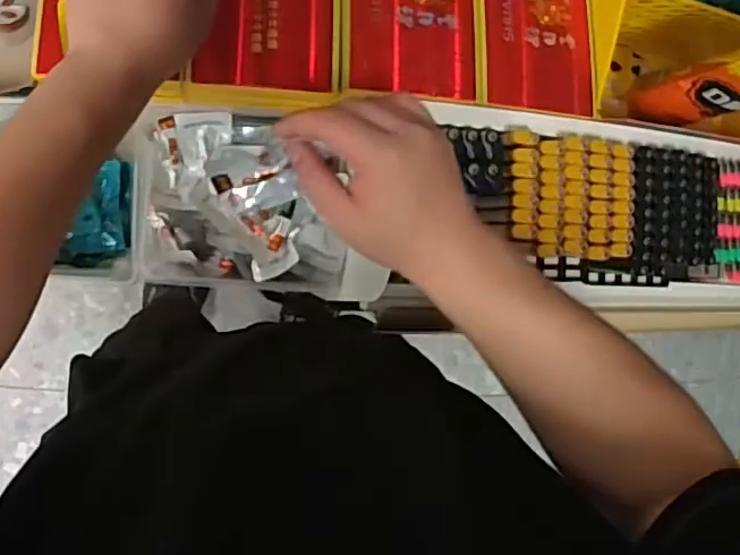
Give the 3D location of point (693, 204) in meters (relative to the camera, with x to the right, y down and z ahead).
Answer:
(0.292, -0.058, 0.567)

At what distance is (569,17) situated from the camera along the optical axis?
53.6 centimetres

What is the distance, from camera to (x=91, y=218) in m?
0.618

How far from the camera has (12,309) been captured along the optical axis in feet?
1.030

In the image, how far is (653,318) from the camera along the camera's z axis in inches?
25.10

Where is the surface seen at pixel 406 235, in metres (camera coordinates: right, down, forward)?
(0.021, -0.024, 0.392)

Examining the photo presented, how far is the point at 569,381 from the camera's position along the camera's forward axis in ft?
1.222

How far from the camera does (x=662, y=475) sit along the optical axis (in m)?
0.347

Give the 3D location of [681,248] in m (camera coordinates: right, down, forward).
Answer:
(0.278, -0.021, 0.568)

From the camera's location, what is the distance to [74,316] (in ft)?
4.129

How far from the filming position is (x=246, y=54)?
1.511ft

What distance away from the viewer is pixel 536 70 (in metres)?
0.530
